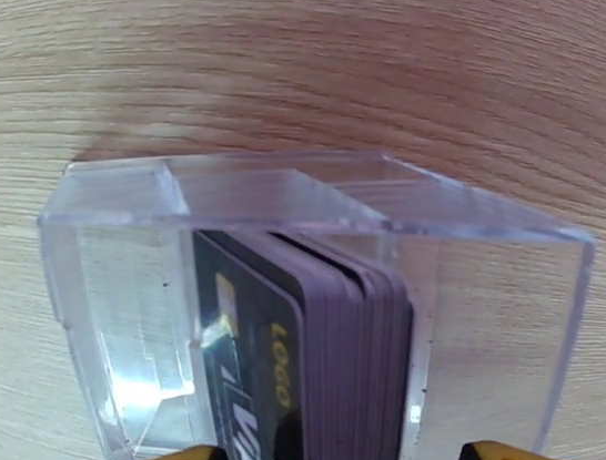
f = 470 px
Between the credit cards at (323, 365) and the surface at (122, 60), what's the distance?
3.8 in or so.

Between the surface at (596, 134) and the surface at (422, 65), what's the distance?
2.4 in or so.

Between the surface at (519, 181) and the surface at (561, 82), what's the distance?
1.3 in or so.

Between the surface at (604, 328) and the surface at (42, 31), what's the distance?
8.4 in or so.

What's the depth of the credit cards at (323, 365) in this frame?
The camera is 2.8 in from the credit cards at (323, 365).

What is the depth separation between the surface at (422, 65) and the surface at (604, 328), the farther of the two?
My estimate is 1.0 in.

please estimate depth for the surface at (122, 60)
4.5 in.

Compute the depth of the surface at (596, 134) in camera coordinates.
It's roughly 4.8 in from the lens.

